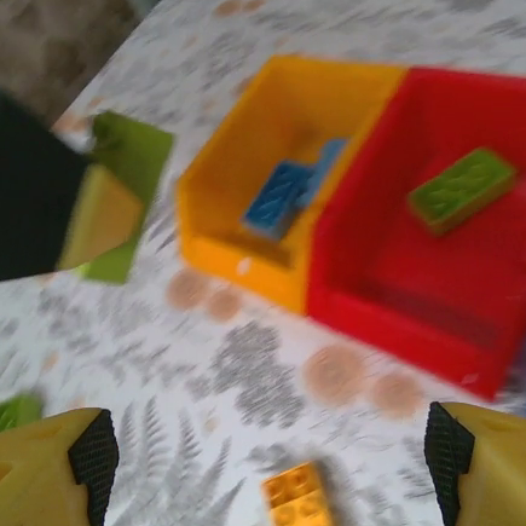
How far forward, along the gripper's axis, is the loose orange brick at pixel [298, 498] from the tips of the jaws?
It's 4.3 in.
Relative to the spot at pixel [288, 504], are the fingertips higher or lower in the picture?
In the picture, the fingertips appear higher than the spot at pixel [288, 504].
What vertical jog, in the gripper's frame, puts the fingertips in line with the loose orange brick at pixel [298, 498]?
Move 6.6 in down.
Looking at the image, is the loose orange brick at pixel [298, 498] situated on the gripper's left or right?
Going by the photo, right.
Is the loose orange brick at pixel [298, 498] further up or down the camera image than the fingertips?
The loose orange brick at pixel [298, 498] is further down in the camera image.
